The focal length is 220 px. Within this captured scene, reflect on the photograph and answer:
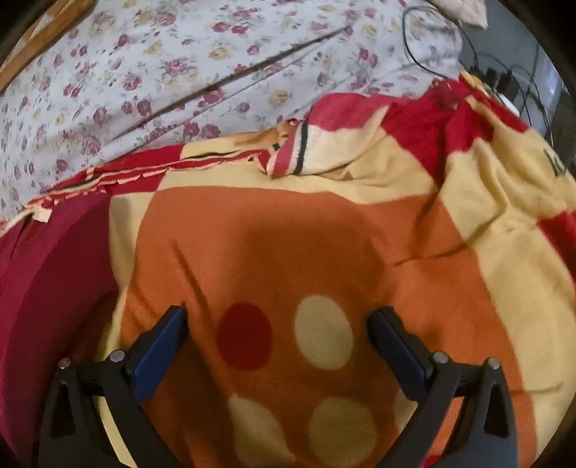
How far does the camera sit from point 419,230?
5.33 inches

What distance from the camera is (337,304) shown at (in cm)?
11.1

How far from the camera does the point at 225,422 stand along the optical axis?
64 millimetres

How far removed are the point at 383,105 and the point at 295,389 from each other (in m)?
0.22

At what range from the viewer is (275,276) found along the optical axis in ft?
0.40

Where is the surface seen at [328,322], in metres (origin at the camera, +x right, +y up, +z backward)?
(0.025, -0.038, -0.103)

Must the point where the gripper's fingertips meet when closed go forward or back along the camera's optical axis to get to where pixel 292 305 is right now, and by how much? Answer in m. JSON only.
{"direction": "back", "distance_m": 0.020}

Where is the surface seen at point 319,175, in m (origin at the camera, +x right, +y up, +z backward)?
(0.036, 0.062, -0.185)

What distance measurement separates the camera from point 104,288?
0.307ft

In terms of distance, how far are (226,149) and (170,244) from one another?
141mm

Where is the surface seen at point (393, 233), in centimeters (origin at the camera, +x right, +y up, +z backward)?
(8.3, 0.9, -14.4)

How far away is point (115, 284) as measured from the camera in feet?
0.34

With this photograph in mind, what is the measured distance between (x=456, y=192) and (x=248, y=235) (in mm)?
151

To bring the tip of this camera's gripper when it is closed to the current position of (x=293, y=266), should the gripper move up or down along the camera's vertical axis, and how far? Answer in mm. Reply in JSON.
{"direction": "up", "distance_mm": 25}

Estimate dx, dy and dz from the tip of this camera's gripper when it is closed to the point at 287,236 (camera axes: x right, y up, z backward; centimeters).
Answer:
(0.5, 4.3, -1.2)

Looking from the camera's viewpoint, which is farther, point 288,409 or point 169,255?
point 169,255

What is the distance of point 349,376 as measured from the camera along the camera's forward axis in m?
0.09

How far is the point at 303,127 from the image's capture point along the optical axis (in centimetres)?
17.6

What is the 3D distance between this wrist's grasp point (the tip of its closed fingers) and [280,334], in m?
0.03

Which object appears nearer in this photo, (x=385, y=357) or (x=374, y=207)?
(x=385, y=357)

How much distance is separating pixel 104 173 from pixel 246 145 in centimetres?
18.7

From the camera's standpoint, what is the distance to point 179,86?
19.2 cm

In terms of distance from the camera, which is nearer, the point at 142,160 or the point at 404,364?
the point at 404,364

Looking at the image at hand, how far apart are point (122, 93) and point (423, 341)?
0.38m

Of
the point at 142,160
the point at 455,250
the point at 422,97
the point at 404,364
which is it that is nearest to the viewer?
the point at 404,364

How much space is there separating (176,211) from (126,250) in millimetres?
49

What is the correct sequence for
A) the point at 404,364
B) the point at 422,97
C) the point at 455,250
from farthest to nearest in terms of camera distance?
the point at 422,97, the point at 455,250, the point at 404,364
